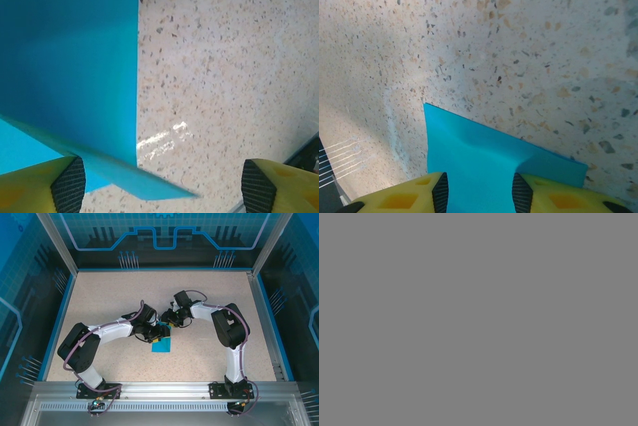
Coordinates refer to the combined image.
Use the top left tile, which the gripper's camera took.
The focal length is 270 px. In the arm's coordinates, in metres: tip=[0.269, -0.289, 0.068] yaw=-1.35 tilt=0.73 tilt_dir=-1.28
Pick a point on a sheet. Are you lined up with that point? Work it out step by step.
Sheet: at (41, 9)
Where the gripper would land if lowered straight down: (86, 105)
Error right in the image ≈ -0.013 m
Error up in the image ≈ 0.048 m
Image right, in the arm's axes = (cos(yaw), sin(yaw)) = (cos(-1.35), sin(-1.35)) = (0.219, -0.976)
Image up, in the arm's axes = (-sin(yaw), cos(yaw)) = (0.976, 0.219)
Move = error right × image right + error up × image up = -0.013 × (0.219, -0.976) + 0.048 × (0.976, 0.219) = (0.044, 0.023) m
Target = tip + move = (0.269, -0.289) + (0.044, 0.023) = (0.313, -0.266) m
Distance to move = √(0.044² + 0.023²) = 0.050 m
Lined up (within 0.02 m)? 0.050 ≥ 0.02, so no
